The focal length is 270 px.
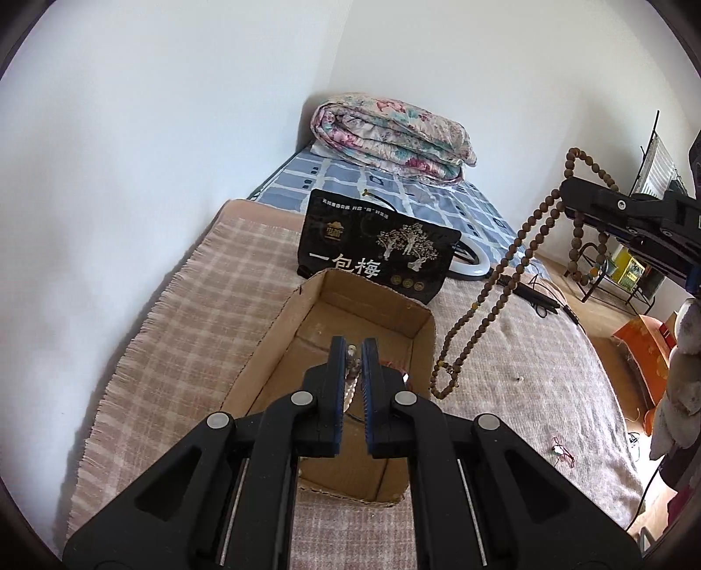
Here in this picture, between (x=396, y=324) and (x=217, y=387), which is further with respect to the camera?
(x=396, y=324)

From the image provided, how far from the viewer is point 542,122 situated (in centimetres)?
125.1

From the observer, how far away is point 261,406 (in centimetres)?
25.0

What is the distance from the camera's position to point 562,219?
165.5cm

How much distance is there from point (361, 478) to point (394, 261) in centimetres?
30.9

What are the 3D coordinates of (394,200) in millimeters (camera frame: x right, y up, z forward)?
(141, 250, 861)

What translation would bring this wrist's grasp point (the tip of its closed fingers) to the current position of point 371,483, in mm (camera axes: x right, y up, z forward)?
(20, -175, 82)

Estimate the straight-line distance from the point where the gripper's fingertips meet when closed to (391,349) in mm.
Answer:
247

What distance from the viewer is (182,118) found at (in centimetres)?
27.4

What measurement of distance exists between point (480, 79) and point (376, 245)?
1.555 metres

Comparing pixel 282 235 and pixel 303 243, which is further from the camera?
pixel 282 235

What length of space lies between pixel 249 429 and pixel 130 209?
1.025 ft

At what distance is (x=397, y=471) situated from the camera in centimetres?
20.6

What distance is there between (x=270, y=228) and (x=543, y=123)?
1869mm

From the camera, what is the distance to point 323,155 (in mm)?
1075

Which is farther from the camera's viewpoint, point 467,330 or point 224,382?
point 467,330

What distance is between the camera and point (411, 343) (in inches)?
14.93

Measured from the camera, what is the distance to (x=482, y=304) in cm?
50.7

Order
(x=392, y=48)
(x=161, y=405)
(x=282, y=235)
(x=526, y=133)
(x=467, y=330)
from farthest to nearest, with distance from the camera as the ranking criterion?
1. (x=526, y=133)
2. (x=392, y=48)
3. (x=282, y=235)
4. (x=467, y=330)
5. (x=161, y=405)

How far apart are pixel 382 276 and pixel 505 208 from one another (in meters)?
1.708

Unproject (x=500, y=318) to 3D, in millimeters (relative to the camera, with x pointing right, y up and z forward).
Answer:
(306, -88, 488)

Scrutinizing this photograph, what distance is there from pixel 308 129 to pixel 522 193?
1.495m

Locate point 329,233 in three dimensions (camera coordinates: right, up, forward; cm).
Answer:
(-3.3, 6.2, 39.7)

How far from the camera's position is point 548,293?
0.635 m

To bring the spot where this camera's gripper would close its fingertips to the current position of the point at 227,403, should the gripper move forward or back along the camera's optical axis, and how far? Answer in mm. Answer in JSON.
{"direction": "forward", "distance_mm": 65}

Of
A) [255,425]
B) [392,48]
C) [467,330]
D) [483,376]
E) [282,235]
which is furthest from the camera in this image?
[392,48]

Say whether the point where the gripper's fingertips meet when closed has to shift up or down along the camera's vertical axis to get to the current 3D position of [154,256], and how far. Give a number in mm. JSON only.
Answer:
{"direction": "up", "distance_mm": 62}
